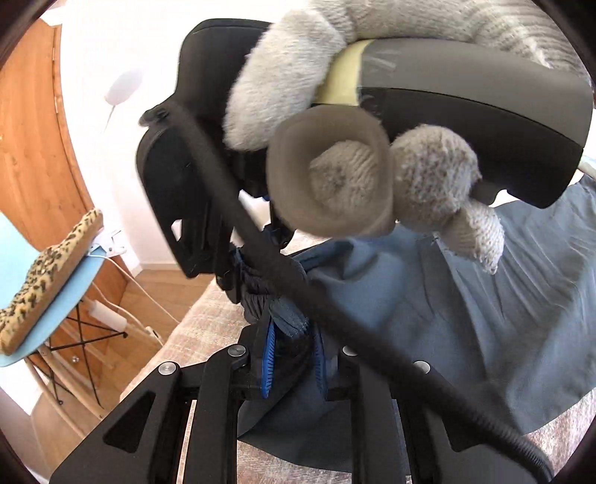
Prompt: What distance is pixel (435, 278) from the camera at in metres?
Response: 0.145 m

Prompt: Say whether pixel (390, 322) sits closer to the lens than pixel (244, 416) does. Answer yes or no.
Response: no

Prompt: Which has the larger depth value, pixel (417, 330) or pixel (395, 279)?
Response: pixel (395, 279)

